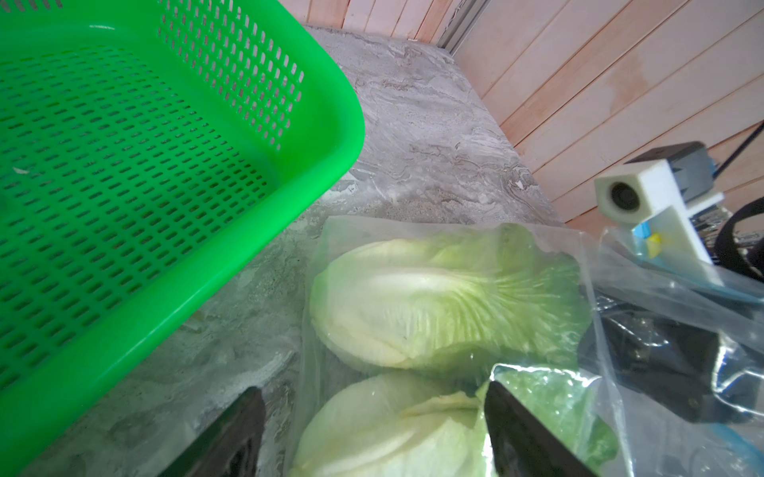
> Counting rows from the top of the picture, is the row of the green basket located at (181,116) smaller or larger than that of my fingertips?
smaller
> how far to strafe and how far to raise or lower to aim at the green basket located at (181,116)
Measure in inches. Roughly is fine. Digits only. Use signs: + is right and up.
(-6, 3)
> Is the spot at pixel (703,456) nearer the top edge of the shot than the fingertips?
nope
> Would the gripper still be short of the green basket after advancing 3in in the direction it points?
yep
